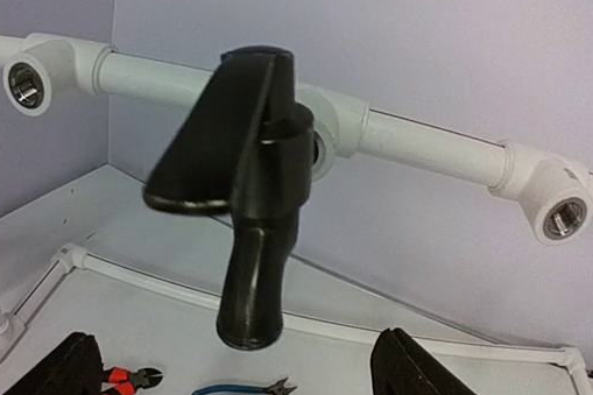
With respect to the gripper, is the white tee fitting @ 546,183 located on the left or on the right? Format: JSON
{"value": "right"}
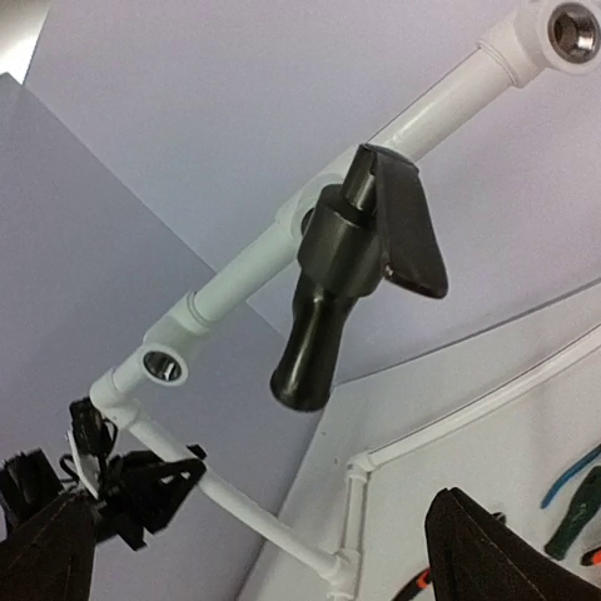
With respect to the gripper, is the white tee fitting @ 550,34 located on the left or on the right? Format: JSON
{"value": "right"}
